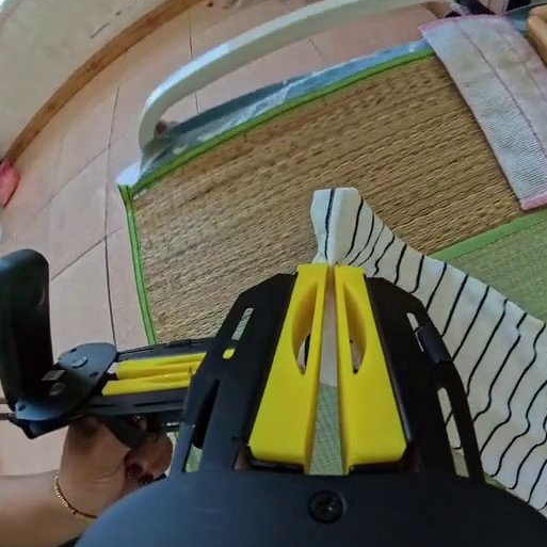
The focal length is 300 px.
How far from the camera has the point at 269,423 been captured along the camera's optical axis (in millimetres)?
65

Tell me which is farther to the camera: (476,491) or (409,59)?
(409,59)

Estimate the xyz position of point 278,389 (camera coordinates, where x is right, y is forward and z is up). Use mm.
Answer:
(1, 72, -29)

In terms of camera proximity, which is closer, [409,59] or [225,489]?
[225,489]

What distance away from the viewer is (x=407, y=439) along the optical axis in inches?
2.24

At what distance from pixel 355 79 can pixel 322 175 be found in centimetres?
15.2

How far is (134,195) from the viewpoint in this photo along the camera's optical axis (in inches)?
16.69

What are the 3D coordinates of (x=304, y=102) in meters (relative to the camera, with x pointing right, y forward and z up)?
(0.033, 0.352, 0.222)

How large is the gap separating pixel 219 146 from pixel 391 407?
0.39 meters

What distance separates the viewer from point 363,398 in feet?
0.22

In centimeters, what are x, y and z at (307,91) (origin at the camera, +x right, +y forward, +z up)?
(3.7, 35.5, 24.3)

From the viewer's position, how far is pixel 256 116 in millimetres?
373

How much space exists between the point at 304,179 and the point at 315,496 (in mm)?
322

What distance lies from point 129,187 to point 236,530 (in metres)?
0.48

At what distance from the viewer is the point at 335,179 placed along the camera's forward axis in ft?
1.04

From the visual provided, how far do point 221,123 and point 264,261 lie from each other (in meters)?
0.22

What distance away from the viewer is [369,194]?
301mm

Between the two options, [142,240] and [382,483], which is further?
[142,240]

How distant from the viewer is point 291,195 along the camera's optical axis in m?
0.33

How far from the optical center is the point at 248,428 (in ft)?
0.21
